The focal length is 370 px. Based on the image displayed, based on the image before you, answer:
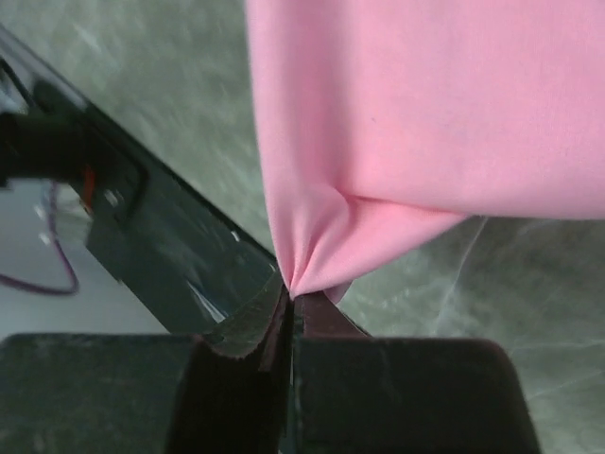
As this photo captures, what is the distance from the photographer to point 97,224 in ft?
1.212

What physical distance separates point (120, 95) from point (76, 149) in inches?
2.58

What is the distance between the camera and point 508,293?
0.201m

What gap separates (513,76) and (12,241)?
1.718 feet

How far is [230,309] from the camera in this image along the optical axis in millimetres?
296

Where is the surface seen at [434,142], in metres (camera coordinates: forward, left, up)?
(0.176, -0.059, 0.039)

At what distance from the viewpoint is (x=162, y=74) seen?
31.5cm

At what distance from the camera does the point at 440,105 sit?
0.581 ft

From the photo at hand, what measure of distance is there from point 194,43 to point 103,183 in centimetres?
15.8

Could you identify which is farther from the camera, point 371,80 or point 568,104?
point 371,80

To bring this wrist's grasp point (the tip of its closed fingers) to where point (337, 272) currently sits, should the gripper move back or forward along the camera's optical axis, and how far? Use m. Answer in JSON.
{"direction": "back", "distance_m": 0.022}

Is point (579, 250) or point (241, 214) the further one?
point (241, 214)

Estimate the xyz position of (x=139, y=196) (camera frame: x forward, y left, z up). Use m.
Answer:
(0.336, 0.155, 0.026)

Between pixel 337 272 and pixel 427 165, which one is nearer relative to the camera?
pixel 337 272

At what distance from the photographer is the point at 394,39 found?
182mm

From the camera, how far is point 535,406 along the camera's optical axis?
0.655ft

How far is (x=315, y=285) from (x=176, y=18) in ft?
0.937

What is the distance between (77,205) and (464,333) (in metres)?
0.387

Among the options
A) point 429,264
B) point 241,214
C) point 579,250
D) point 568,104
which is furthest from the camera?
point 241,214

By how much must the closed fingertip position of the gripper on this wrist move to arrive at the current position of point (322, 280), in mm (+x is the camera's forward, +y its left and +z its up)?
(-28, -9, 0)

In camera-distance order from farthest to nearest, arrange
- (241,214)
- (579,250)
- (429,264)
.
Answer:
(241,214) → (429,264) → (579,250)

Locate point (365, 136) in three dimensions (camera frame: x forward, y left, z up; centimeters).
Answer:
(18.4, -2.7, 4.4)

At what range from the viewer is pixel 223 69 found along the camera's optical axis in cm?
28.2

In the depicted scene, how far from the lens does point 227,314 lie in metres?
0.298

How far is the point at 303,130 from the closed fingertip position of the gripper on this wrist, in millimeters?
73

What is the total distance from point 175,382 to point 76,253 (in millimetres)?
454

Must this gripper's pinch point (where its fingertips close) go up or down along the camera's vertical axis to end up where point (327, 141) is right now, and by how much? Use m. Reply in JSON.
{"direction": "up", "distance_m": 0.060}
